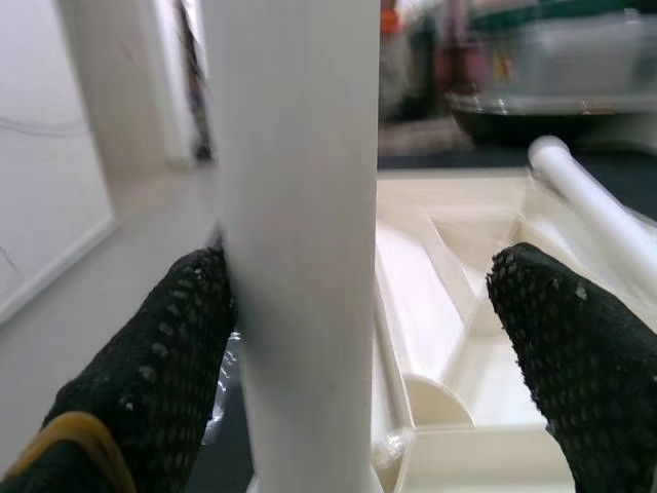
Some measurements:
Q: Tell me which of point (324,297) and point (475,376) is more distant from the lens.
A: Point (475,376).
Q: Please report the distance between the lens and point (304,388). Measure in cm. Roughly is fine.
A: 9 centimeters.
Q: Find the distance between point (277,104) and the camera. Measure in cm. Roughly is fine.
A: 7 centimeters.
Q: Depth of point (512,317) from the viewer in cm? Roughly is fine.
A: 9 centimeters.
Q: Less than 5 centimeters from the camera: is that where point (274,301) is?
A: No.
